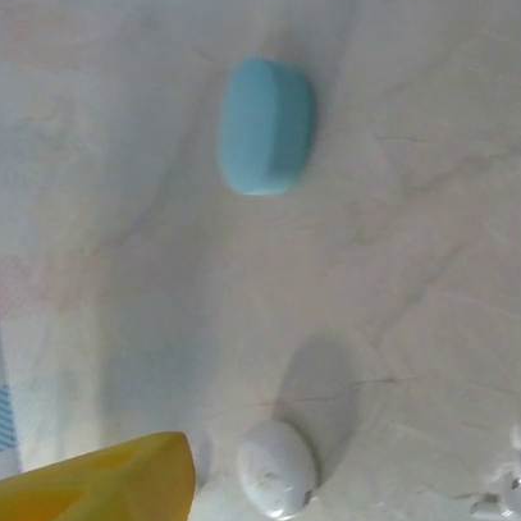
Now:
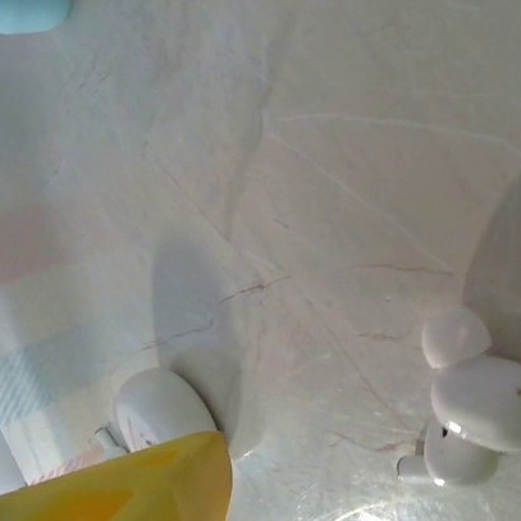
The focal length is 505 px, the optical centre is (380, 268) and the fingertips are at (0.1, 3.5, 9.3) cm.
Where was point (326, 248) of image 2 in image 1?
[450, 368]
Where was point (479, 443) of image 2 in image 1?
out of view
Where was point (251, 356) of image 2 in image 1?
[367, 425]
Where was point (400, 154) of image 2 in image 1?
[513, 331]
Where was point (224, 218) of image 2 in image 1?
[376, 334]
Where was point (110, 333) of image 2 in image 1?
[226, 386]
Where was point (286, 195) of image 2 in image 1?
[429, 332]
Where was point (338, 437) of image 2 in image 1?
[424, 487]
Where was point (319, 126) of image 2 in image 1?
[464, 303]
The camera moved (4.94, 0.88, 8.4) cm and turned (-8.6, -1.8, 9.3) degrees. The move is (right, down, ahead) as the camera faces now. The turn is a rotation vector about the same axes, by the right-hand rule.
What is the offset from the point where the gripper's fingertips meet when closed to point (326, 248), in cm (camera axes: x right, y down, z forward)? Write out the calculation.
In image 1: (450, 368)
Lens distortion: small
Without the rotation = (450, 368) rotated by (8.6, 1.8, -9.3) degrees = (474, 278)
Parallax in x = 474 - 326 = 148 px
Pixels from centre = 474 - 380 = 94 px
Depth = (focal length * move right - pixels from centre * move ahead) / parallax = (505 * 4.94 - 94 * 8.4) / 148 = (2494.7 - 789.6) / 148 = 1705.1 / 148 = 11.5 cm
Right of the camera = (x - centre x) * depth / focal length = (326 - 380) * 11.5 / 505 = -1.2 cm
Down from the camera = (y - centre y) * depth / focal length = (248 - 268) * 11.5 / 505 = -0.5 cm
Offset = (right, down, depth) - fingertips = (-1.2, -0.5, 11.5) - (0.1, 3.5, 9.3) = (-1.3, -4.0, 2.2) cm
If I closed now, would that point be between the fingertips? no
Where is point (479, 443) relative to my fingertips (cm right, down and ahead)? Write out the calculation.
In image 1: out of view, so can't triangulate
Depth by eye ≈ 9.0 cm
Right of the camera = (x - centre x) * depth / focal length = (479 - 380) * 9.0 / 505 = 1.8 cm
Down from the camera = (y - centre y) * depth / focal length = (443 - 268) * 9.0 / 505 = 3.1 cm
Offset = (right, down, depth) - fingertips = (1.8, 3.1, 9.0) - (0.1, 3.5, 9.3) = (1.7, -0.4, -0.3) cm
If I closed now, would that point be between the fingertips? yes
